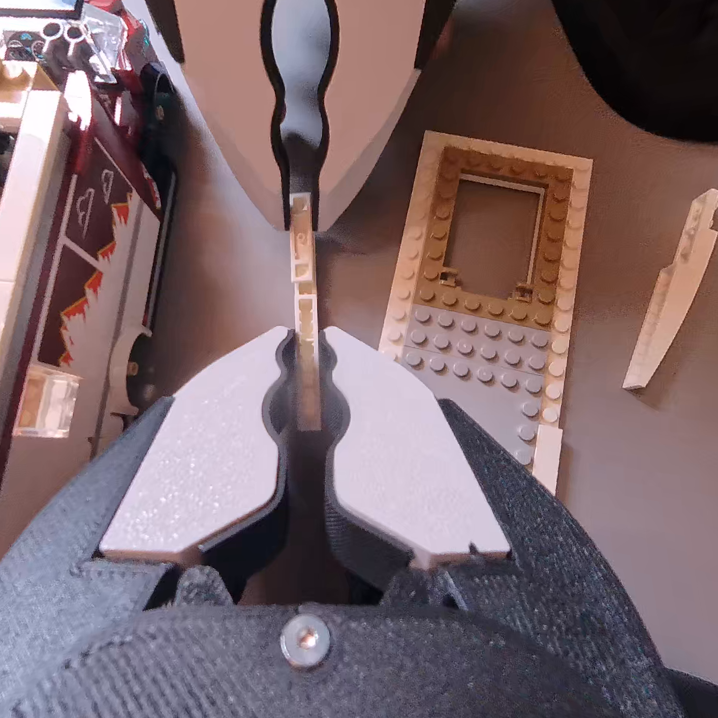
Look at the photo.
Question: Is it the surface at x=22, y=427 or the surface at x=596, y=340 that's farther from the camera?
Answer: the surface at x=596, y=340

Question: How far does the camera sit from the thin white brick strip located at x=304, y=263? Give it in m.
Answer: 0.149 m

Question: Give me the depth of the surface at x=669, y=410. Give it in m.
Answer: 0.156 m

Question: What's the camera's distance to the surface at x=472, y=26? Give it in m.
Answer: 0.185 m

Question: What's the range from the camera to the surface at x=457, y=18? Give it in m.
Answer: 0.185 m

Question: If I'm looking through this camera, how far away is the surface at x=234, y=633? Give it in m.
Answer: 0.049 m

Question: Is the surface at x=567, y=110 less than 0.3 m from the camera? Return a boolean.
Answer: true

